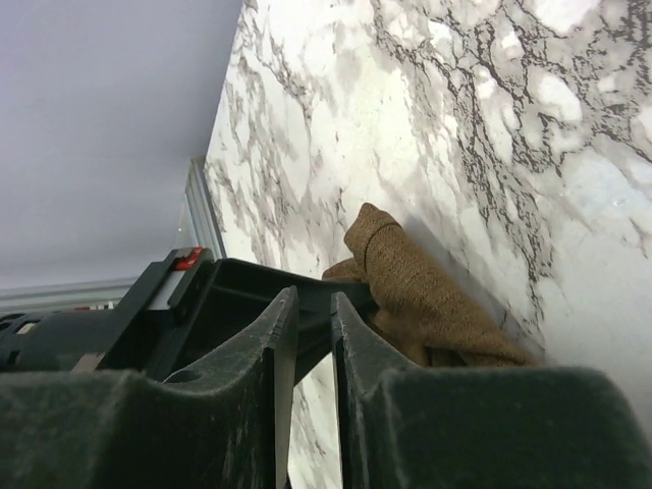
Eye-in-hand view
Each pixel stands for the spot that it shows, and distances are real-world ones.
Between pixel 49,91 and pixel 395,344, the distance is 45.6 cm.
Between pixel 324,350 and pixel 627,324, the distance is 11.2 cm.
Between pixel 543,316 and pixel 574,250, the distance is 2.6 cm.
Of pixel 543,316 and pixel 395,344, the camera is farther from pixel 395,344.
The distance from the camera to pixel 574,250 is 13.0 cm.
